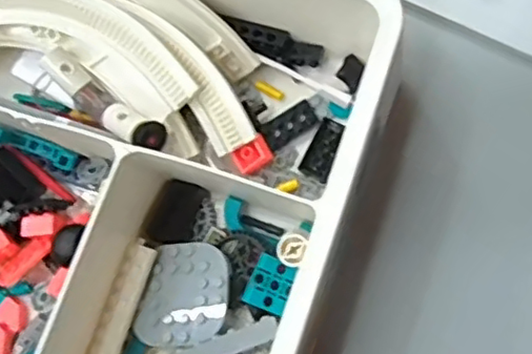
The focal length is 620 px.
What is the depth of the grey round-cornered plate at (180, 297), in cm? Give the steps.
Endpoints: (182, 243), (182, 349)
Physical span: about 5.0 cm
Span in pixels = 349 - 243 = 106 px
Depth = focal length * physical span / span in pixels = 620 * 5.0 / 106 = 29.2 cm
